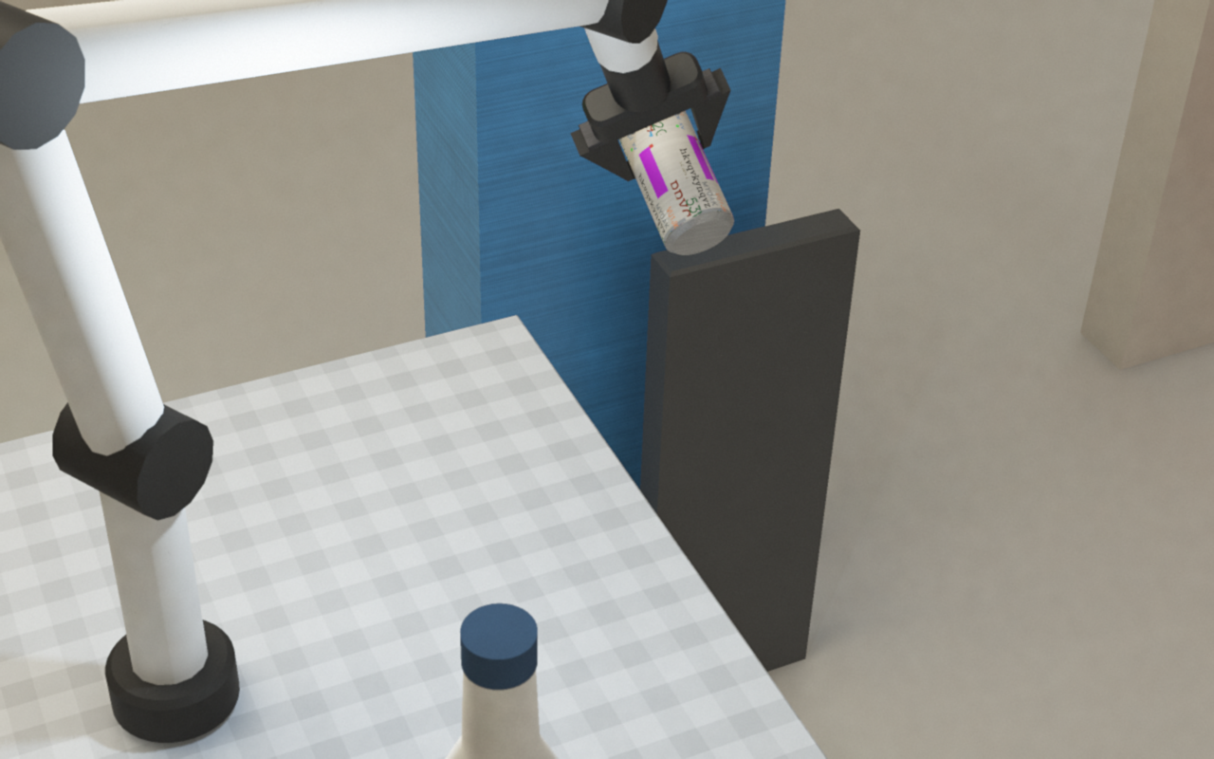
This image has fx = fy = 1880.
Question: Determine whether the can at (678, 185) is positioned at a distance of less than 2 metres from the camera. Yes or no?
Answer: Yes

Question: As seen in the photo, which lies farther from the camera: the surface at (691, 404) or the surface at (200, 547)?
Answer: The surface at (691, 404)

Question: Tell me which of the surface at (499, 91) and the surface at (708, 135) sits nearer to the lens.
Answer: The surface at (708, 135)

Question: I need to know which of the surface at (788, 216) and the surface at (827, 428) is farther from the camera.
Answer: The surface at (788, 216)

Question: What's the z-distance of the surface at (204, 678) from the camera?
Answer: 1.1 metres

